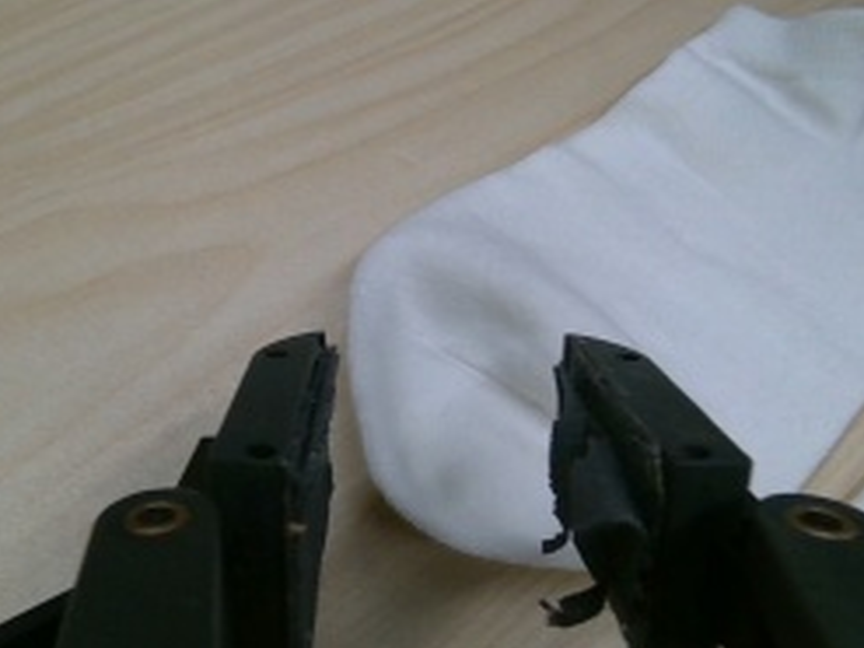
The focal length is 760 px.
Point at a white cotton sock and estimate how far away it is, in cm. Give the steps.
Position in the image: (753, 229)
Edge pixels: (594, 128), (813, 466)
Size in the image = sqrt((813 - 594)^2 + (466 - 128)^2) = 403 px
Actual size ≈ 8.7 cm
Distance from the camera = focal length * actual size / size in the image = 760 * 8.7 / 403 = 16.4 cm
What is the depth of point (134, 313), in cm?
13.7
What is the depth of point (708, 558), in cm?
7.3
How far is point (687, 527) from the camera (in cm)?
7.2
